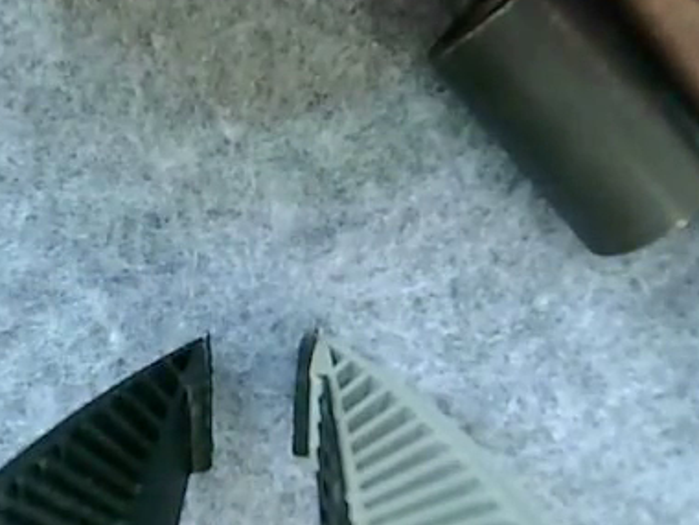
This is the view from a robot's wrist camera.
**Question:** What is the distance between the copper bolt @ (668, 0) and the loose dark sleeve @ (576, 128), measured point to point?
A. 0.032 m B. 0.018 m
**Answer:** B

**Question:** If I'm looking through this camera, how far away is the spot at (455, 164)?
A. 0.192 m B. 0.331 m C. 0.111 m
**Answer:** C

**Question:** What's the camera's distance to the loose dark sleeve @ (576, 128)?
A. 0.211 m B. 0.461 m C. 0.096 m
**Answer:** C

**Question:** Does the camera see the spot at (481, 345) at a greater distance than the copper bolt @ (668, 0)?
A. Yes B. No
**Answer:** A

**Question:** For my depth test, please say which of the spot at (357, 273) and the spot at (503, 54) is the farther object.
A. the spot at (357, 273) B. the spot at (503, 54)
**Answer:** A

